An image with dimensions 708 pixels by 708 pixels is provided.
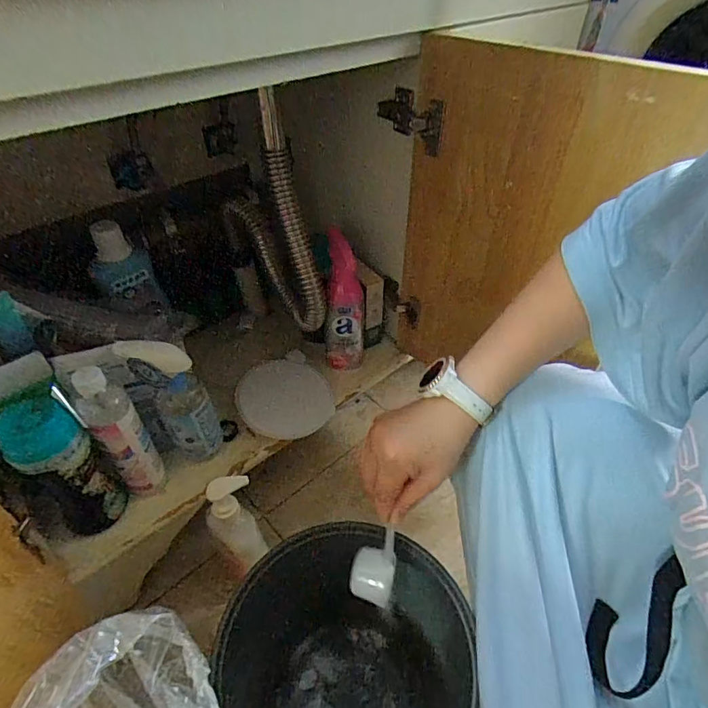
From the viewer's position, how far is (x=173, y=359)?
0.524m

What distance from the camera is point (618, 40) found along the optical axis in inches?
35.90

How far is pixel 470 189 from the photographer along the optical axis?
542 mm

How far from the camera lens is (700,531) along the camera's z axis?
0.729ft

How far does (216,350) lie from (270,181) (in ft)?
0.948

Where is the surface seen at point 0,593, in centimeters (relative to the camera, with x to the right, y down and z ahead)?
(-26.5, 17.9, 34.0)

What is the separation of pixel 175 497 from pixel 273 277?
14.04 inches

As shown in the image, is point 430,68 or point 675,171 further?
point 430,68

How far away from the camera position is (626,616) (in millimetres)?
398

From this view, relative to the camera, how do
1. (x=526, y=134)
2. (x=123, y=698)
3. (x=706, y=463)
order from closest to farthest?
(x=123, y=698) < (x=706, y=463) < (x=526, y=134)

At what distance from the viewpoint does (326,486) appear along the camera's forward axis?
76.9 centimetres

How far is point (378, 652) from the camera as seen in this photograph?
1.939ft

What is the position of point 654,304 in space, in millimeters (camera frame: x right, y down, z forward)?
(203, -34, 307)

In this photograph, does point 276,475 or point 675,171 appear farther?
point 276,475

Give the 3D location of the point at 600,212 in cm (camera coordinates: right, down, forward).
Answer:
(19.0, -10.9, 34.9)

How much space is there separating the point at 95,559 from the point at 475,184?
0.649 m

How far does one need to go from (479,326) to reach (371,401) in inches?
11.92

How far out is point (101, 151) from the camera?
632 mm

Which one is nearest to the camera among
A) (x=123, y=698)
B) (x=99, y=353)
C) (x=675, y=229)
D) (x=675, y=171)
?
(x=123, y=698)

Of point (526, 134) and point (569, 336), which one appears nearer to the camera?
point (569, 336)

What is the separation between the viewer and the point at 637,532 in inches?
15.24

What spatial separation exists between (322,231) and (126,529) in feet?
1.552

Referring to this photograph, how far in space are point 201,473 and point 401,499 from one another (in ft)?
1.322
